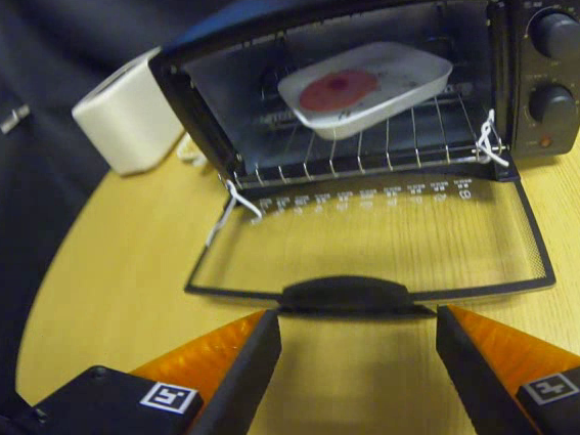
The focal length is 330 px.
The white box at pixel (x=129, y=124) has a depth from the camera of 45 cm.
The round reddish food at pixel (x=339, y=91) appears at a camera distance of 29 cm.
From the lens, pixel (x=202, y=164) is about 47 cm away.
